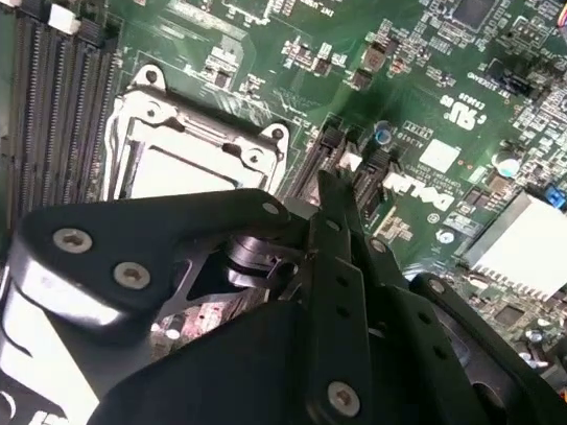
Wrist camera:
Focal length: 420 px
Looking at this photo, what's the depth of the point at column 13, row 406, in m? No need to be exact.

About 0.25 meters.

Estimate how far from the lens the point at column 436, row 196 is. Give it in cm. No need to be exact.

The depth is 19 centimeters.

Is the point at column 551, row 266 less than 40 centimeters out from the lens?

yes

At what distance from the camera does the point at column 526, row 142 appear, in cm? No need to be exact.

I'd estimate 17 centimeters.

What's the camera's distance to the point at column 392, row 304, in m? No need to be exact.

Estimated at 0.10 meters.

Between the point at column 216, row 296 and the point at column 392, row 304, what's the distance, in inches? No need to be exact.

Approximately 2 inches.

